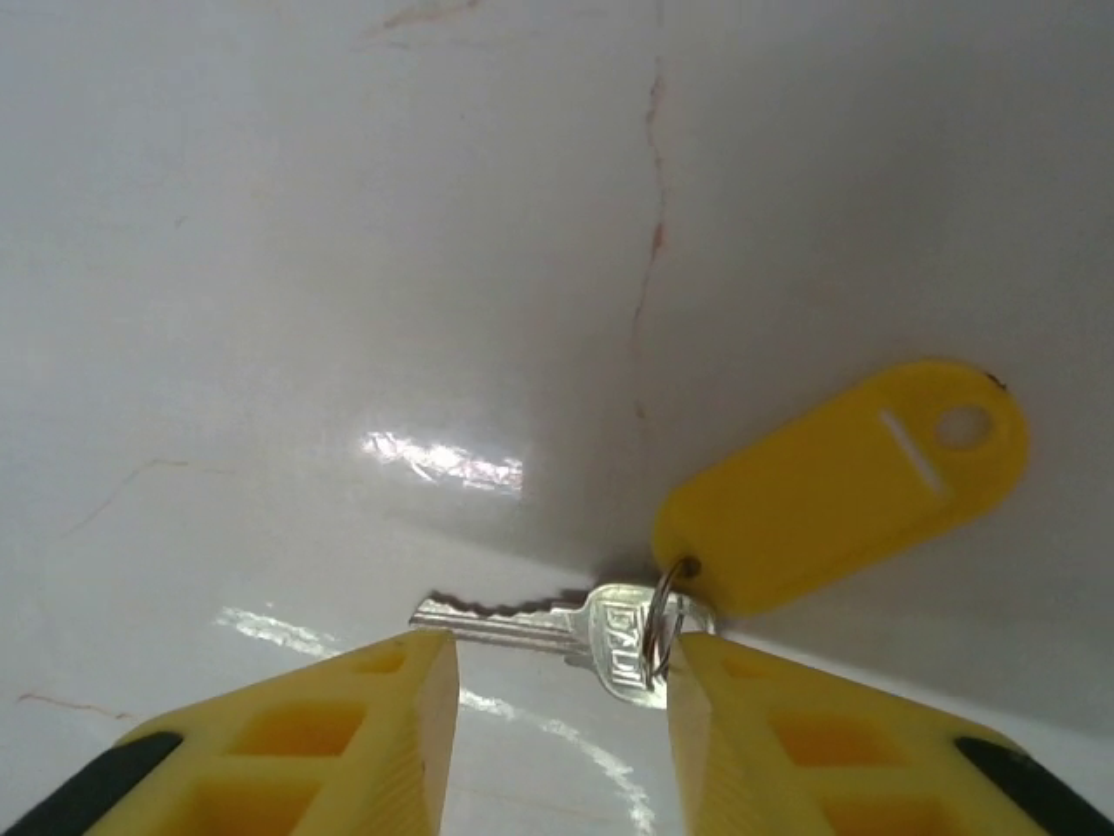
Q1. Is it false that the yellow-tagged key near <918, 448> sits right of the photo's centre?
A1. no

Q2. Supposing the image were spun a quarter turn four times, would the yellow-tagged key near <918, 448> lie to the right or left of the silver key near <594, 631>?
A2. right

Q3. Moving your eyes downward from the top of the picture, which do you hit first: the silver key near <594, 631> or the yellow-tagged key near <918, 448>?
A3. the yellow-tagged key

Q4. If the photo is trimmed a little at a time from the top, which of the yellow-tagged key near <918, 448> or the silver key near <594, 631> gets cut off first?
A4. the yellow-tagged key

